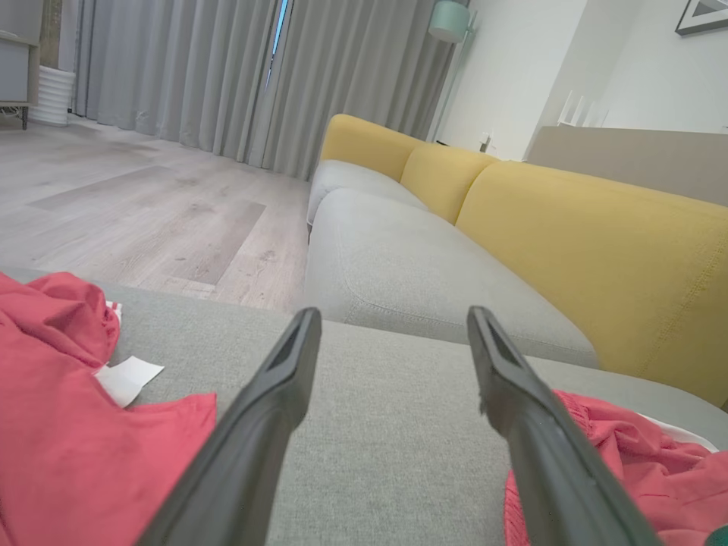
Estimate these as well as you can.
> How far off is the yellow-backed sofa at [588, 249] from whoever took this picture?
0.87 metres
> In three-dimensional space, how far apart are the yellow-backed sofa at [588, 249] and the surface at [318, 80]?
3.03 metres
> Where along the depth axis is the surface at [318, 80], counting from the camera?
3.27 metres
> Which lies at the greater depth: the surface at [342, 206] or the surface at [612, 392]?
the surface at [342, 206]
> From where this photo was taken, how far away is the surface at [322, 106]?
3.34 metres
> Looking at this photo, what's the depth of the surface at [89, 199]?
1.55 metres
